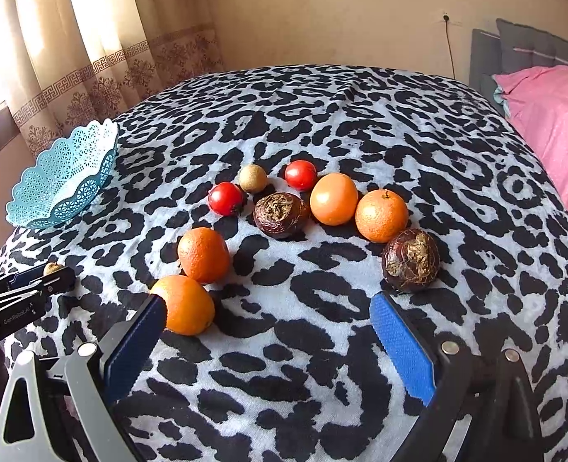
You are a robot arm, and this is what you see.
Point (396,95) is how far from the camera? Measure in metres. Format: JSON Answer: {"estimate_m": 0.339}
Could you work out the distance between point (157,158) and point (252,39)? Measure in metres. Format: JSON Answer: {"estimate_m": 1.534}
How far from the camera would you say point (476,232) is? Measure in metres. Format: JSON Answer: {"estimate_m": 0.173}
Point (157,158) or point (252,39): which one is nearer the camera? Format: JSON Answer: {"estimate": "point (157,158)"}
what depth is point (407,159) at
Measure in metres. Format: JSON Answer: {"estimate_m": 0.238}
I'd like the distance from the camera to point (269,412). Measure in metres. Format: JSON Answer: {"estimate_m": 0.112}
